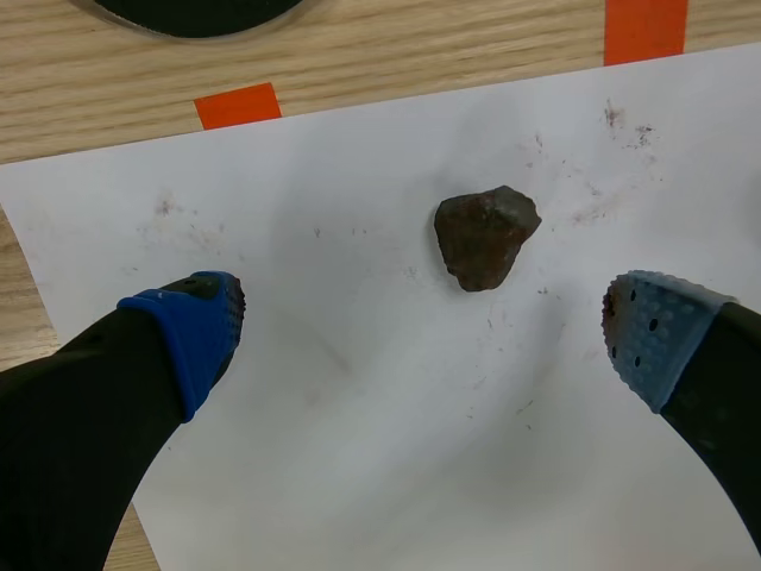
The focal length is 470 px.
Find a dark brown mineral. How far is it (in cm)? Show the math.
Pixel: (484, 236)
Opposite edges: (439, 251), (538, 227)
Size in the image = √((538 − 439)² + (251 − 227)²) = 102 px
True size ≈ 2.6 cm
Depth = focal length × true size ÷ size in the image = 470 × 2.6 ÷ 102 = 12.0 cm
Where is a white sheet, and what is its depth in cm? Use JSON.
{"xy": [358, 465], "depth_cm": 16.0}
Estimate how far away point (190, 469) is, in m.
0.157
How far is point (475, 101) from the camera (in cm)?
11.8
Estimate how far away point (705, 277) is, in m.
0.139
